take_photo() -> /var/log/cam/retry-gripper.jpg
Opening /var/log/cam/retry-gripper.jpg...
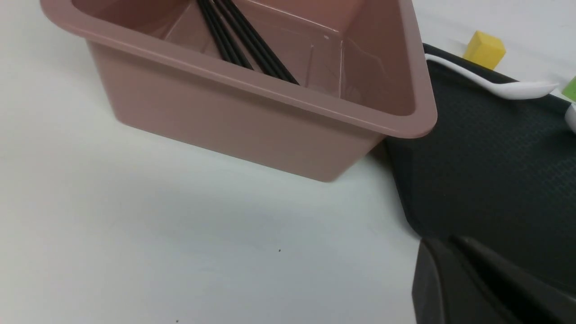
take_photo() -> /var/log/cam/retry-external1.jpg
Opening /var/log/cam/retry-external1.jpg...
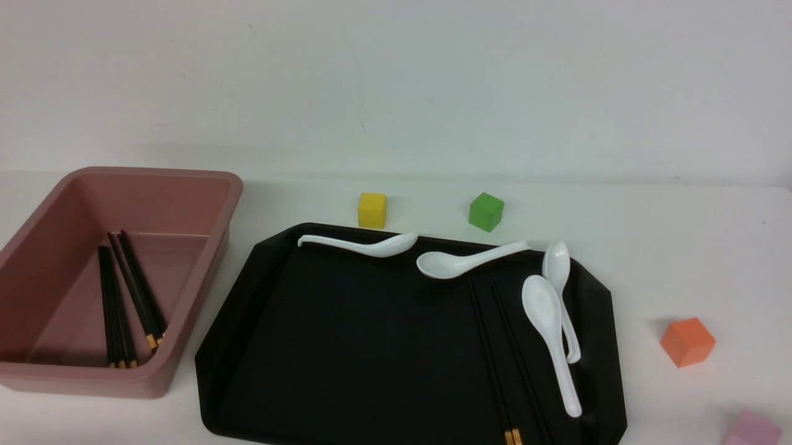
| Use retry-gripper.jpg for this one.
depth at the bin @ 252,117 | 24.7cm. |
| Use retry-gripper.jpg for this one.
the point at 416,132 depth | 22.5cm. |
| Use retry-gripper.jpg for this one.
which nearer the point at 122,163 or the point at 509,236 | The point at 122,163. |
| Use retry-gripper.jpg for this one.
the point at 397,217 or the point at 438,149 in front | The point at 397,217. |
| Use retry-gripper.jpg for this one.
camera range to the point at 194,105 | 24.7cm. |
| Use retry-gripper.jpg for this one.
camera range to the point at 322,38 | 45.2cm. |
